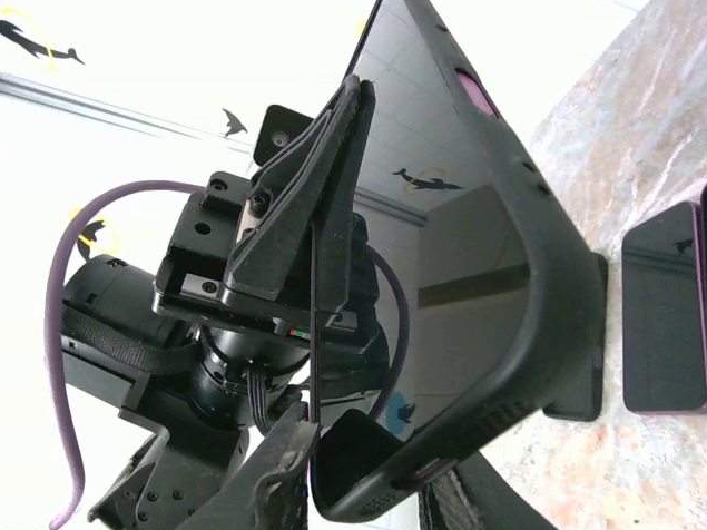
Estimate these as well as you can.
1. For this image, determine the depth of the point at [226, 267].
I'd estimate 16.4 cm.
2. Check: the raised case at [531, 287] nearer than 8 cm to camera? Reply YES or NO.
YES
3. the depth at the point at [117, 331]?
That's 22.2 cm.
